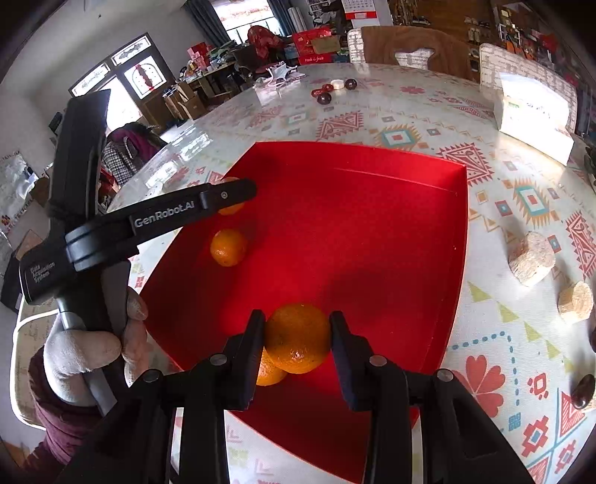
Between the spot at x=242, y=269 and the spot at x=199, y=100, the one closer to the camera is the spot at x=242, y=269.
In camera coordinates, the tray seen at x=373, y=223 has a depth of 18.2 cm.
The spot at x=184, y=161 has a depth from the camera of 40.2 cm.
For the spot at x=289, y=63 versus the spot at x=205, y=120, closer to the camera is the spot at x=205, y=120.
